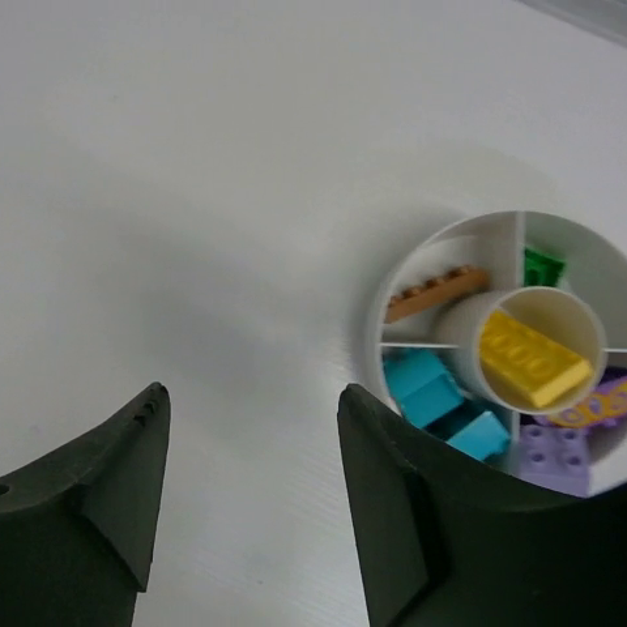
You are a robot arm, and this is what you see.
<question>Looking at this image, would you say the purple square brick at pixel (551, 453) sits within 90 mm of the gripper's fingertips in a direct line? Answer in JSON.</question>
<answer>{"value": false}</answer>
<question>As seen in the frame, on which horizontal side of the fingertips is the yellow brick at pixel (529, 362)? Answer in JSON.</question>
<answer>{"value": "right"}</answer>
